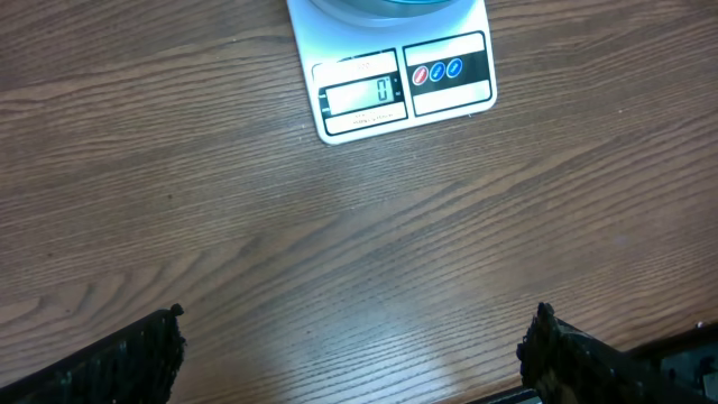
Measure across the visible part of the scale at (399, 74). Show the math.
Actual size ≈ 15.1 cm
Edge pixels: (304, 74), (488, 32)
Size in pixels = √((488 − 304)² + (74 − 32)²) = 189 px
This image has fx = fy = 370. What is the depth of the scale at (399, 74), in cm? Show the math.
Distance = focal length × actual size / size in pixels = 370 × 15.1 / 189 = 29.6 cm
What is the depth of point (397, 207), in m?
0.32
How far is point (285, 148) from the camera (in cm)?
30.5
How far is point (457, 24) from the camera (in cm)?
28.8
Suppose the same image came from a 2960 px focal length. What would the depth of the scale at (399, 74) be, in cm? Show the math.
Distance = focal length × actual size / size in pixels = 2960 × 15.1 / 189 = 236.5 cm
